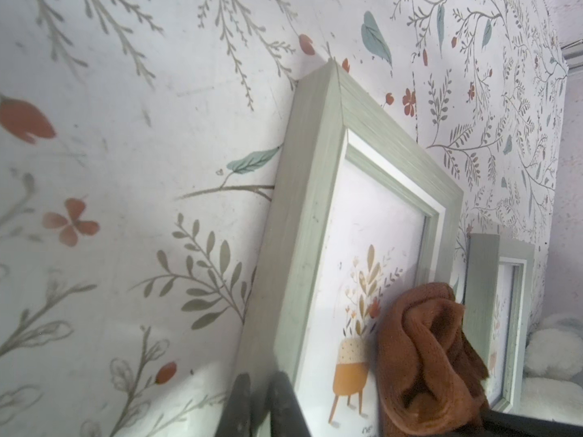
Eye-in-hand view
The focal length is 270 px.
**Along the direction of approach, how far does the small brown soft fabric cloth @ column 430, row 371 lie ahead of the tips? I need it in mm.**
29 millimeters

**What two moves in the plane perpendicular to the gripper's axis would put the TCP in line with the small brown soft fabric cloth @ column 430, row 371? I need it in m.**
0.081 meters right, 0.031 meters down

